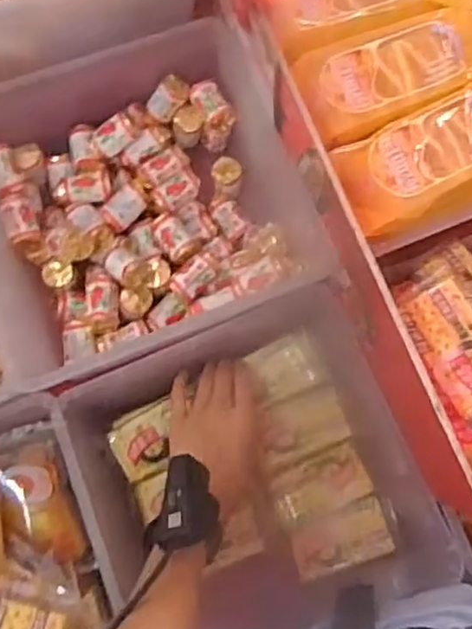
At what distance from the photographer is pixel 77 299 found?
2.191 ft

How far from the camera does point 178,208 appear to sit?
675 mm

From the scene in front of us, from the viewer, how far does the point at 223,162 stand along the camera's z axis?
2.257ft

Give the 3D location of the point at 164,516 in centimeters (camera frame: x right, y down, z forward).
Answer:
(-5.2, 15.0, 51.4)

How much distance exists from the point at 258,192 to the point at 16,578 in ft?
1.375

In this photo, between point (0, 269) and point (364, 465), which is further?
point (364, 465)

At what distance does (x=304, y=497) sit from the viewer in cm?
71.3

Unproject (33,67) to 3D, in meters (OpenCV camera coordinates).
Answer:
(-0.197, -0.242, 0.619)

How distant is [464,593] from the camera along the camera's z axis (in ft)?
1.888

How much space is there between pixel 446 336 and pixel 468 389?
46mm

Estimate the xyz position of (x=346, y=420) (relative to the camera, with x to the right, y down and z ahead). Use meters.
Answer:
(0.119, 0.111, 0.704)

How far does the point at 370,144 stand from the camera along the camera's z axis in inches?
20.58

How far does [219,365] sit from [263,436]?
99 mm

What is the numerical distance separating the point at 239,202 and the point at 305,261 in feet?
0.427

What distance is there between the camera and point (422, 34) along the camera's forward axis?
1.833 feet

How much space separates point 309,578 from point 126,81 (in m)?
0.559

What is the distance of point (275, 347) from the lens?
2.312 feet

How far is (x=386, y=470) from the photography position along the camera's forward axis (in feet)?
2.244

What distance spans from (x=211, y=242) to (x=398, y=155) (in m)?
0.237

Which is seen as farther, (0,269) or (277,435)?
(277,435)

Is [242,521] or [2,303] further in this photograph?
[242,521]
